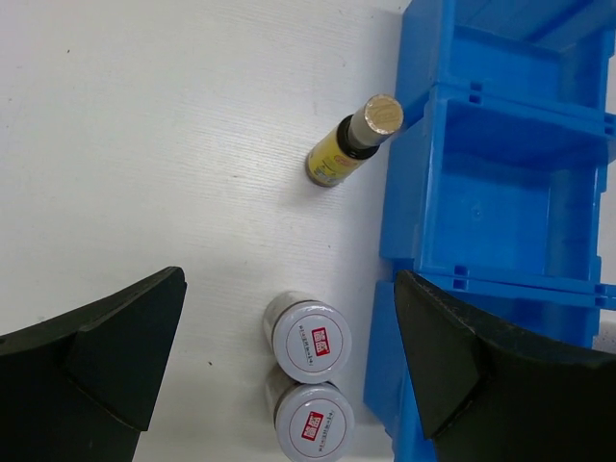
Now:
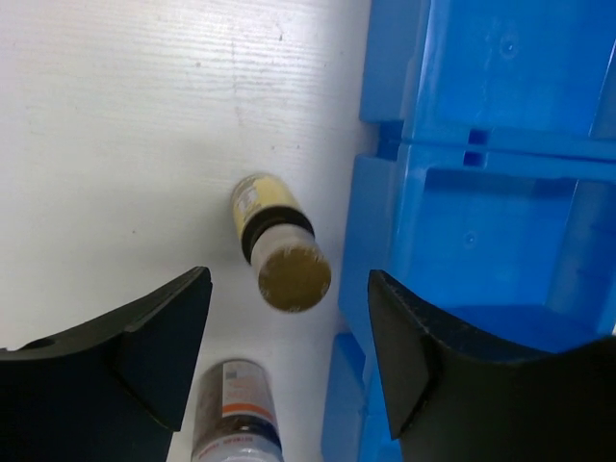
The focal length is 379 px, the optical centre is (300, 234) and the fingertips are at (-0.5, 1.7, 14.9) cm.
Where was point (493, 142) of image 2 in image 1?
[486, 90]
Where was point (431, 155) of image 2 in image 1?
[449, 92]
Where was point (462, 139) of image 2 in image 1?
[467, 85]
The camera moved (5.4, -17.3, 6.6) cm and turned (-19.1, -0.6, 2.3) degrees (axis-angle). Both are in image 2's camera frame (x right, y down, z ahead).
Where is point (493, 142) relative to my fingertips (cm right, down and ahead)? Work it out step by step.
Same point in image 1: (486, 90)
Lens distortion: small
With the camera's turn undone = (486, 90) rotated by (19.1, 0.6, -2.3) degrees = (523, -95)
Shift in y = -95 - 142 = -237 px
Pixels from centre = -95 - 234 = -329 px
Depth = (focal length · move down - pixels from centre · move ahead) / shift = (379 · (-17.3) - (-329) · 6.6) / (-237) = (-6556.7 - (-2171.4)) / (-237) = -4385.3 / (-237) = 18.5 cm
Right of the camera = (x - centre x) · depth / focal length = (493 - 300) · 18.5 / 379 = 9.4 cm
Down from the camera = (y - centre y) · depth / focal length = (142 - 234) · 18.5 / 379 = -4.5 cm
From the fingertips = (right, down, depth) - fingertips = (9.4, -4.5, 18.5) - (-0.5, 1.7, 14.9) = (9.9, -6.2, 3.6) cm
Between the fingers? no
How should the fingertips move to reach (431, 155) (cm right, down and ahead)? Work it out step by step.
Same point in image 1: (449, 92)
Lens distortion: small
With the camera's turn undone = (449, 92) rotated by (19.1, 0.6, -2.3) degrees = (477, -89)
Shift in y = -89 - 155 = -244 px
Pixels from centre = -89 - 234 = -323 px
Depth = (focal length · move down - pixels from centre · move ahead) / shift = (379 · (-17.3) - (-323) · 6.6) / (-244) = (-6556.7 - (-2131.8)) / (-244) = -4424.9 / (-244) = 18.1 cm
Right of the camera = (x - centre x) · depth / focal length = (431 - 300) · 18.1 / 379 = 6.3 cm
Down from the camera = (y - centre y) · depth / focal length = (155 - 234) · 18.1 / 379 = -3.8 cm
From the fingertips = (right, down, depth) - fingertips = (6.3, -3.8, 18.1) - (-0.5, 1.7, 14.9) = (6.8, -5.5, 3.2) cm
Between the fingers? no
